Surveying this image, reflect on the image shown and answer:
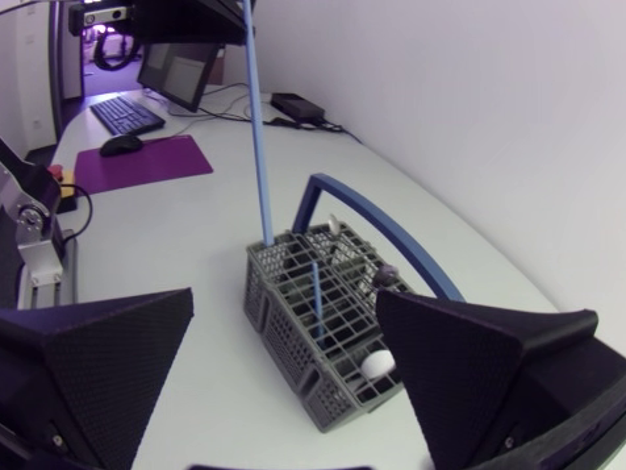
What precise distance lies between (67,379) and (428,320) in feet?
0.274

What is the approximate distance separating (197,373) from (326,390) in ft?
0.532

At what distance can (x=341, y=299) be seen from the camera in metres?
0.302

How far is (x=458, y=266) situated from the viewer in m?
0.591

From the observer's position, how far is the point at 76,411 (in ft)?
0.115

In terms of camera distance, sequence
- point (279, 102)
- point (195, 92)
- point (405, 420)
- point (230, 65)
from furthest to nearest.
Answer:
1. point (230, 65)
2. point (279, 102)
3. point (195, 92)
4. point (405, 420)

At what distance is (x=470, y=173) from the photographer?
72.0 cm

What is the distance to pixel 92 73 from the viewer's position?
3269 mm

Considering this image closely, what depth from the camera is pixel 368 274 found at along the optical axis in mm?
354

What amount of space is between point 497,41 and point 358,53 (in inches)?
20.82

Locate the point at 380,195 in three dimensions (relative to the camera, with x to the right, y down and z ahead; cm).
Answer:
(17.5, -10.0, 75.4)

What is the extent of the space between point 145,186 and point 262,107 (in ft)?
2.404

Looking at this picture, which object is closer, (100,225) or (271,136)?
(100,225)

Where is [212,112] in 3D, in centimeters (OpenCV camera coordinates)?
(-36.9, -45.5, 100.1)

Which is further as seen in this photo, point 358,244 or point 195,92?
point 195,92

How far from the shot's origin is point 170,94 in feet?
2.890

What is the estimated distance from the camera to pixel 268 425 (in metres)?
0.288

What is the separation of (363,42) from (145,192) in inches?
33.88

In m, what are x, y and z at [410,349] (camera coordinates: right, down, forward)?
(0.030, 0.034, 0.082)

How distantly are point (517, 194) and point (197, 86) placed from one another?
94.6cm

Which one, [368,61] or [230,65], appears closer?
[368,61]

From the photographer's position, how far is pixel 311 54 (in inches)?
44.41

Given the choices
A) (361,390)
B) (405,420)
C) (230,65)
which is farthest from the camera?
(230,65)
